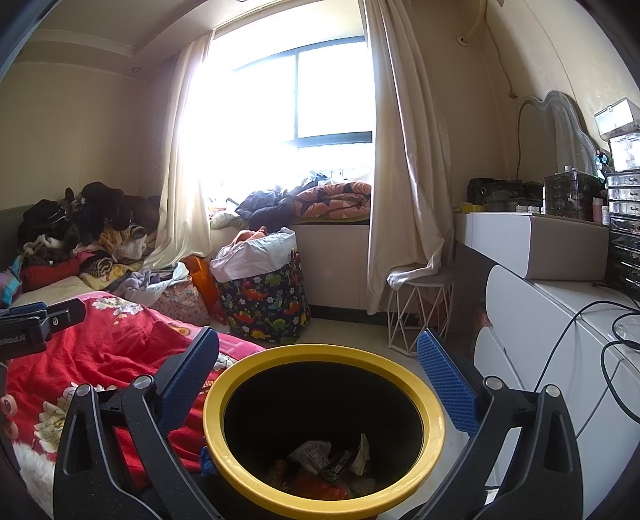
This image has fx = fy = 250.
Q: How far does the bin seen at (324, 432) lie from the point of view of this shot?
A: Roughly 0.363 m from the viewpoint.
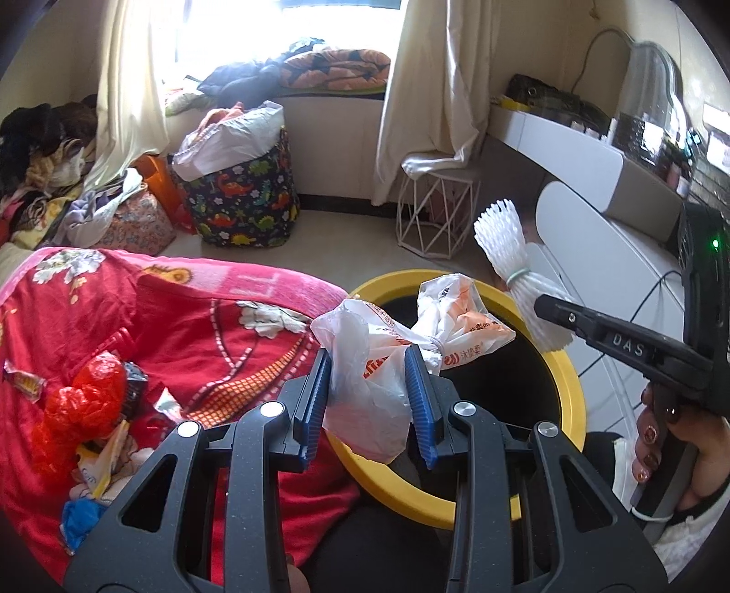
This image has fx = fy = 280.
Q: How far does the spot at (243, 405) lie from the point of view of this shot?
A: Roughly 0.204 m from the viewpoint.
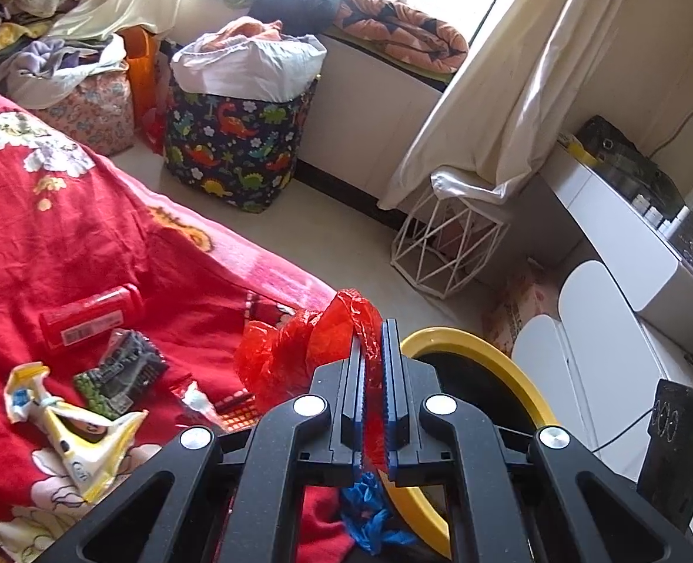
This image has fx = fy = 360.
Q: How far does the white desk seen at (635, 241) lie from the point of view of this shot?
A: Roughly 0.596 m from the viewpoint.
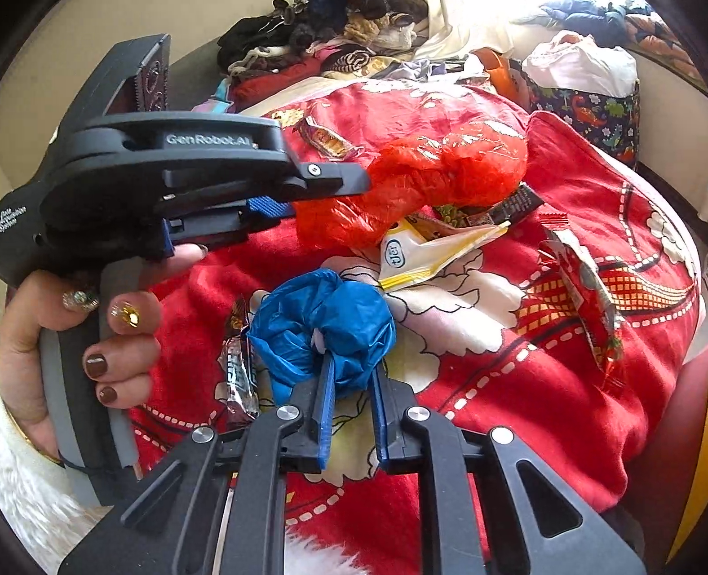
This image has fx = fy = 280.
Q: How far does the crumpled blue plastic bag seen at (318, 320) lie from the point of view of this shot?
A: Roughly 0.120 m from the viewpoint.
